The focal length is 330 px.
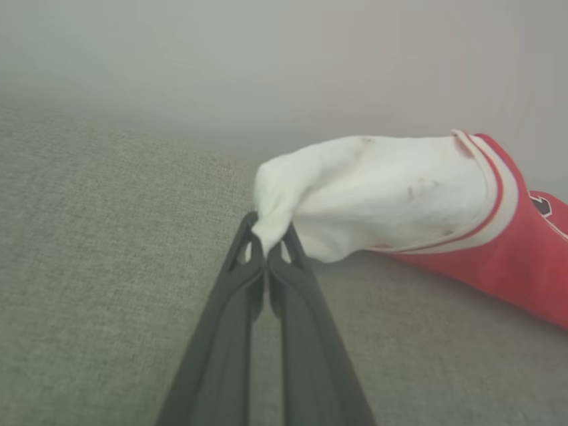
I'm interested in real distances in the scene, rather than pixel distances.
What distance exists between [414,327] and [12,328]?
191 mm

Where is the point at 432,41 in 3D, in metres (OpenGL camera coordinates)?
(0.146, 0.169, -0.314)

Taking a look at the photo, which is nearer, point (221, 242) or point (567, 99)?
point (221, 242)

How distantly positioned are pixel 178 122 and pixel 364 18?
0.231 m

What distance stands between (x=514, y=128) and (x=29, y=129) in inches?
18.73

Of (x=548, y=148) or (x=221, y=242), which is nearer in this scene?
(x=221, y=242)

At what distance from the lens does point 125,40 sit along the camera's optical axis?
1.040ft

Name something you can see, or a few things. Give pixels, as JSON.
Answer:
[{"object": "white sleeve", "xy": [386, 189]}]

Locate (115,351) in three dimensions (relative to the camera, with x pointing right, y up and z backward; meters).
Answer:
(-0.067, -0.055, -0.130)

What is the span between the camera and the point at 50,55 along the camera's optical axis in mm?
328

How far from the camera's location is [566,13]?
0.963 ft

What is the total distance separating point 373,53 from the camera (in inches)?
12.75

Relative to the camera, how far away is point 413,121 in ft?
1.234

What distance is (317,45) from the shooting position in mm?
319

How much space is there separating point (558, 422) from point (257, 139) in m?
0.350

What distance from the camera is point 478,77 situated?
0.339m

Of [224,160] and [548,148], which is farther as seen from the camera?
[548,148]

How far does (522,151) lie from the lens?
0.402 meters
